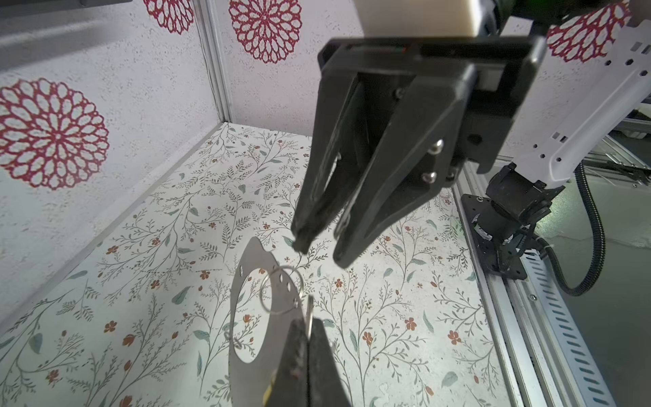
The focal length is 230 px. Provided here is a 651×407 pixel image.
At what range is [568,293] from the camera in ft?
1.28

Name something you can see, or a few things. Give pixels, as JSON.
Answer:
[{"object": "keyring", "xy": [302, 282]}]

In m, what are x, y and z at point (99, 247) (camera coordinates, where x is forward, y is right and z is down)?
(0.436, -0.395, 0.083)

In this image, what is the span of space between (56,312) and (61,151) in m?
0.26

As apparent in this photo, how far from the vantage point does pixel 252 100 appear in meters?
0.78

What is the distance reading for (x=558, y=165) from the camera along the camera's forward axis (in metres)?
0.34

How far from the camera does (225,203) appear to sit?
1.720ft

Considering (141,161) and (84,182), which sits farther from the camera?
(141,161)

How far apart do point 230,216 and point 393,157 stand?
0.46 meters

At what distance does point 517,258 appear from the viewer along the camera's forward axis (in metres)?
0.43

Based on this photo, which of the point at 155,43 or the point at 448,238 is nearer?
the point at 448,238

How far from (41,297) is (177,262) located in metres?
0.21

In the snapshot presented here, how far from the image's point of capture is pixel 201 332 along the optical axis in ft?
1.12

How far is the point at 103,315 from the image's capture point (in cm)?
35.4

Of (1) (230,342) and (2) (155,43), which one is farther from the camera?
(2) (155,43)

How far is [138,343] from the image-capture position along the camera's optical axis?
0.33 meters

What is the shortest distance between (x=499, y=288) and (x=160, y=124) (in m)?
0.81

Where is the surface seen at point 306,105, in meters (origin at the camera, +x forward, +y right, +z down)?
(0.743, -0.001, -0.293)
